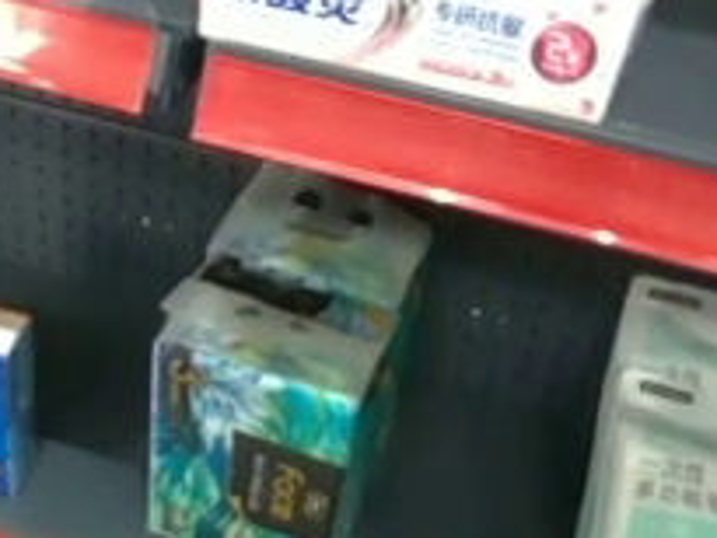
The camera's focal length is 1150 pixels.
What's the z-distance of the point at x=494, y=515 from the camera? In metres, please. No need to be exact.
0.87 metres
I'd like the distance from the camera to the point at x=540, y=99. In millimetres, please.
525 millimetres
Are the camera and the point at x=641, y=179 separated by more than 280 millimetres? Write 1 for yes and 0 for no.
1
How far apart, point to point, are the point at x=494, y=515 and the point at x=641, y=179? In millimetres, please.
418 millimetres
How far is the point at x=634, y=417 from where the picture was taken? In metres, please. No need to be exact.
0.81 metres
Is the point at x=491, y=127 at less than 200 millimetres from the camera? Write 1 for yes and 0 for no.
0
